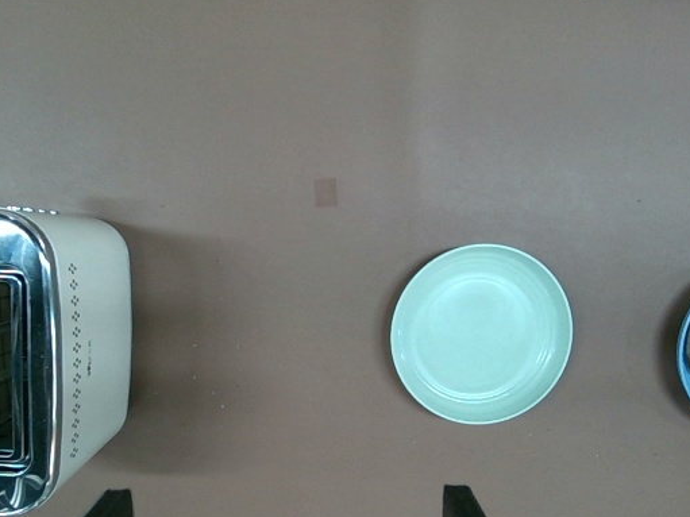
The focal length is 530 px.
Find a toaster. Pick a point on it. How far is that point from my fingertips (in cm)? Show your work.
Where the fingertips would meet: at (291, 499), depth ≈ 16.4 cm
Toaster: at (27, 282), depth ≈ 39.2 cm
Ahead = object depth - fingertip depth = 39.2 - 16.4 = 22.8 cm
Right of the fingertips ≈ -21.3 cm
Down from the fingertips ≈ -7.6 cm
Straight-line distance = sqrt(ahead^2 + right^2 + down^2) = sqrt(22.8^2 + (-21.3)^2 + (-7.6)^2) = 32.1 cm
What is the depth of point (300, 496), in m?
0.608
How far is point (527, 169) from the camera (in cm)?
57.1
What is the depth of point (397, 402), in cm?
59.7
